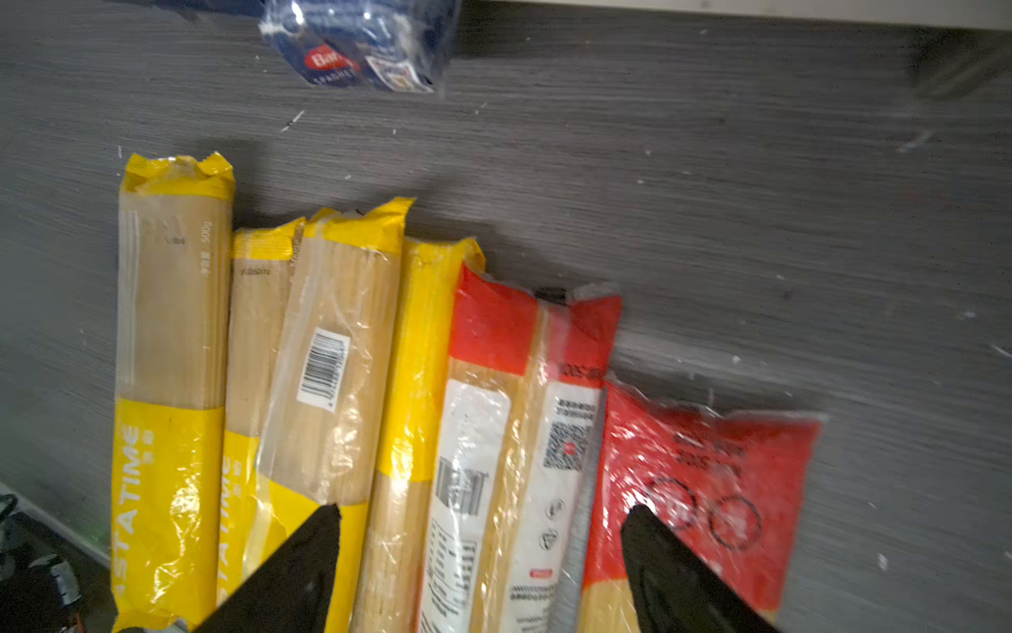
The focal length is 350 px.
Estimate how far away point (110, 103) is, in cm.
30.6
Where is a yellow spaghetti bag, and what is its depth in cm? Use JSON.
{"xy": [177, 192], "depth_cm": 22.8}
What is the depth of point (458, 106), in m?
0.213
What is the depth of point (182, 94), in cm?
28.1
